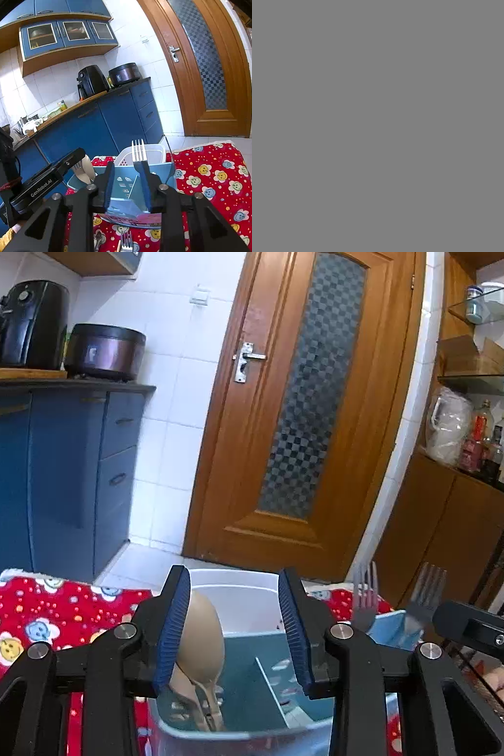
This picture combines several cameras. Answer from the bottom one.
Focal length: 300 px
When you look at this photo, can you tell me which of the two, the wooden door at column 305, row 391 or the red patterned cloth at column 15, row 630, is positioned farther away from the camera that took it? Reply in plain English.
Between the wooden door at column 305, row 391 and the red patterned cloth at column 15, row 630, the greater distance from the camera belongs to the wooden door.
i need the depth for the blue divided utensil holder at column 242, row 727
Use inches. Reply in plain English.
The blue divided utensil holder at column 242, row 727 sits 6.4 in from the camera.
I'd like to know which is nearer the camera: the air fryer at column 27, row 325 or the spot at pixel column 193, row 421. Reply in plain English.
Of the air fryer at column 27, row 325 and the spot at pixel column 193, row 421, the camera is closer to the air fryer at column 27, row 325.
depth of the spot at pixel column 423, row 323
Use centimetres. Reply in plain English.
From the lens, the spot at pixel column 423, row 323 is about 109.7 cm away.
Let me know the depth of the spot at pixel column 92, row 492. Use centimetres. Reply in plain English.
The depth of the spot at pixel column 92, row 492 is 91.9 cm.
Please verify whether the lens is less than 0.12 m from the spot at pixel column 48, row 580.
No
